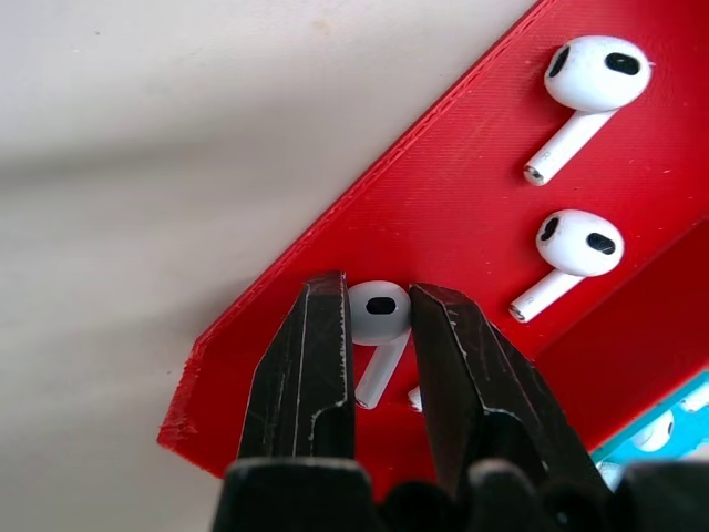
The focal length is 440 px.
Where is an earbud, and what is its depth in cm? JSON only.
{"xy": [596, 74], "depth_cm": 8.3}
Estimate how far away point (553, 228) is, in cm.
10.2
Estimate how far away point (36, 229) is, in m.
0.095
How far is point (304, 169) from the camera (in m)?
0.097
